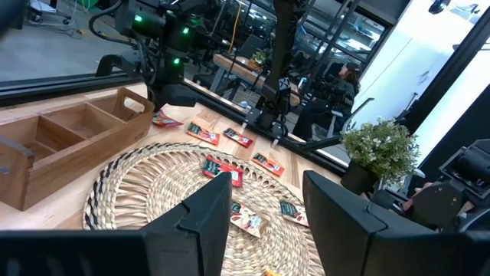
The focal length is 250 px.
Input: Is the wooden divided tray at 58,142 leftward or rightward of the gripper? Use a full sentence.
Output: To reach the wooden divided tray at 58,142, the hand has to go left.
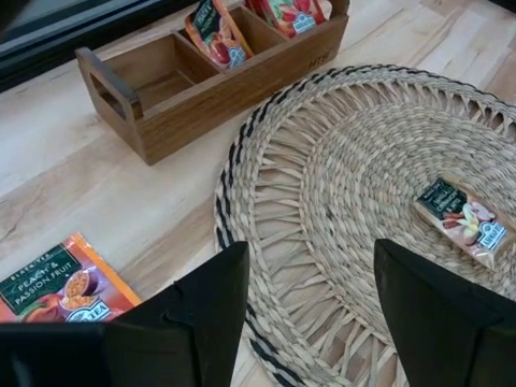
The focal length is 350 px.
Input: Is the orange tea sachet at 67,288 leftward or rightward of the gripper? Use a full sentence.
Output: To reach the orange tea sachet at 67,288, the hand has to go left.
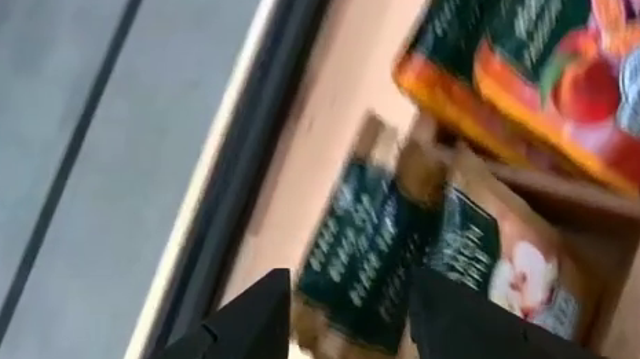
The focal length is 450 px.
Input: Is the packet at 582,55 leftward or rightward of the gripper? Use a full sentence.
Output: To reach the packet at 582,55, the hand has to go right.
